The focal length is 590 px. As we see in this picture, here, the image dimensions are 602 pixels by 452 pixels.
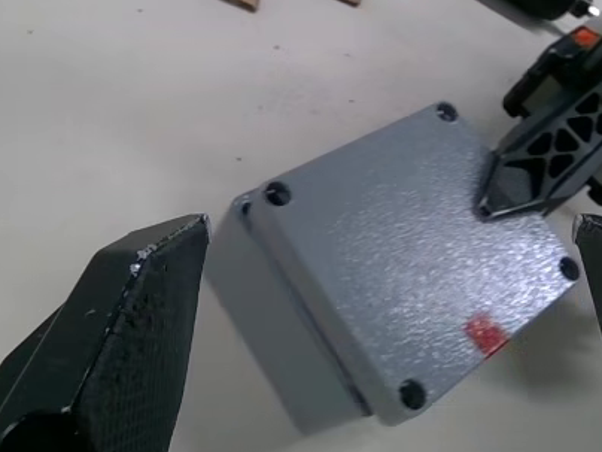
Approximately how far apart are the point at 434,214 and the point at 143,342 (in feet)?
0.39

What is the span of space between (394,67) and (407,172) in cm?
13.1

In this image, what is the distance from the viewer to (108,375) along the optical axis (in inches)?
2.56

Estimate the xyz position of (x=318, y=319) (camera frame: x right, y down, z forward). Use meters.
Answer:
(0.005, 0.025, 0.160)

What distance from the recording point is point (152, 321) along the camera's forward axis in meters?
0.08

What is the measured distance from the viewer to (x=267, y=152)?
23.6cm

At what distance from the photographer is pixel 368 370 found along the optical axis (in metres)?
0.15

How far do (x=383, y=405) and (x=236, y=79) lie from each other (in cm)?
15.3

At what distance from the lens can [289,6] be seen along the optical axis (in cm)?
28.0

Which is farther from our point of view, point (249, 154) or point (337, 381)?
point (249, 154)

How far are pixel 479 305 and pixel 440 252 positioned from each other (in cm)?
1.8

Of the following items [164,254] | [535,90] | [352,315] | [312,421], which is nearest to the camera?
[164,254]

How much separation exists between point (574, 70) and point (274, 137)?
0.12 metres

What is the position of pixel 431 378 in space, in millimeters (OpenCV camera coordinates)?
(34, 39, 151)

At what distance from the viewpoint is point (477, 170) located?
0.19 metres

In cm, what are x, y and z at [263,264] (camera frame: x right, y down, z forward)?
(-1.1, 1.1, 17.3)

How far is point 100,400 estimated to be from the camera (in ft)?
0.21

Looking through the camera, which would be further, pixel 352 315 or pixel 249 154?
pixel 249 154

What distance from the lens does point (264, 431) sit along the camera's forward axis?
0.19 meters

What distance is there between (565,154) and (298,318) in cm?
10.5

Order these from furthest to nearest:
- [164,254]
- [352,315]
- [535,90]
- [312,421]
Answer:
[535,90] > [312,421] > [352,315] > [164,254]

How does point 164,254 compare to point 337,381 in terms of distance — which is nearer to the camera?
point 164,254

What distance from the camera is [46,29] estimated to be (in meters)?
0.22
